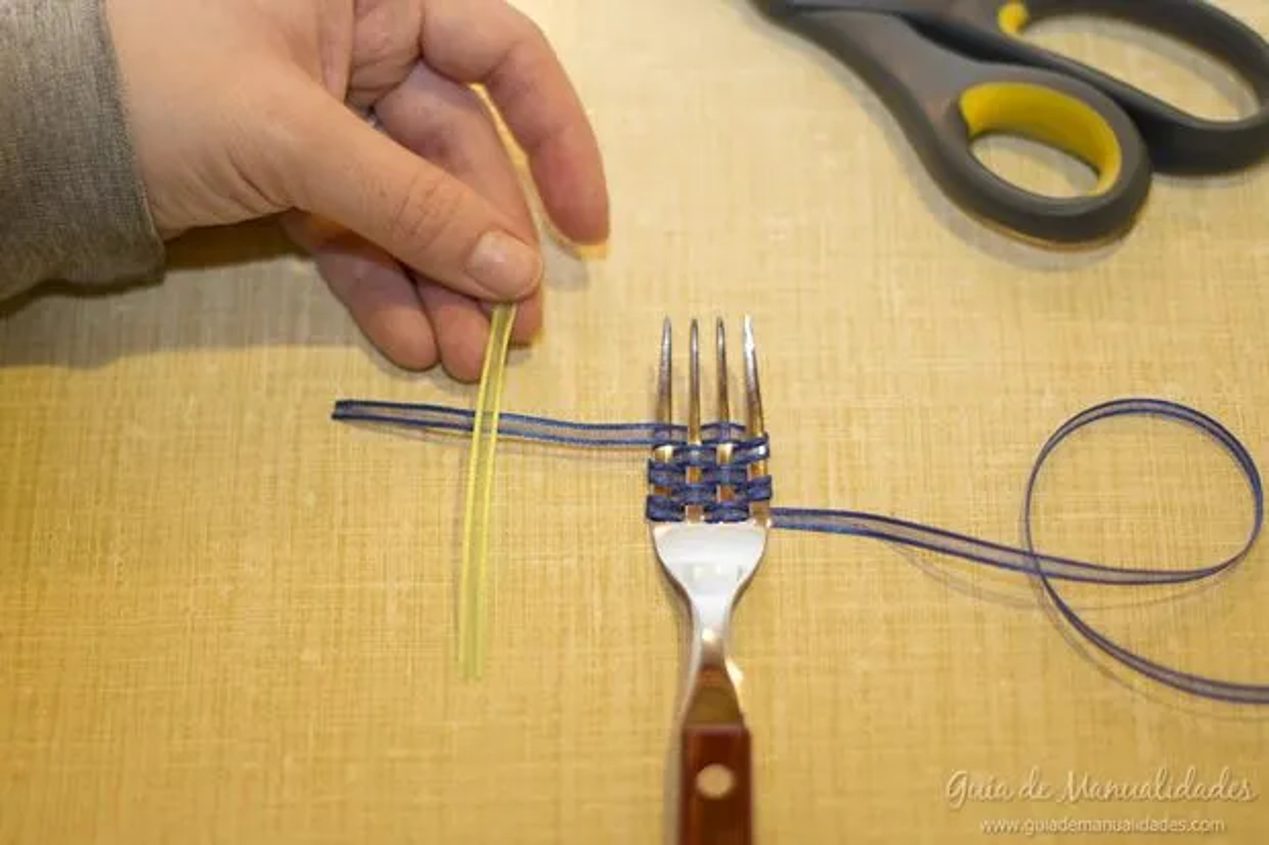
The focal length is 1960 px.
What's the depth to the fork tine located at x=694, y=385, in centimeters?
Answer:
Approx. 40.3 centimeters.
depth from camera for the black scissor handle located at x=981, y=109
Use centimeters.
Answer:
Approx. 42.6 centimeters.
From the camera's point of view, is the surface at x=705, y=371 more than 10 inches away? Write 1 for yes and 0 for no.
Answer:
1
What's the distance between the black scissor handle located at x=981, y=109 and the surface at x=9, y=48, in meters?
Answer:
Approx. 0.202 meters.
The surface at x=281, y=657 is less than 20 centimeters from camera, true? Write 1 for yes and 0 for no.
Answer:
0
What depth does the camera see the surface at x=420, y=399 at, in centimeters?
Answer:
Approx. 41.5 centimeters.
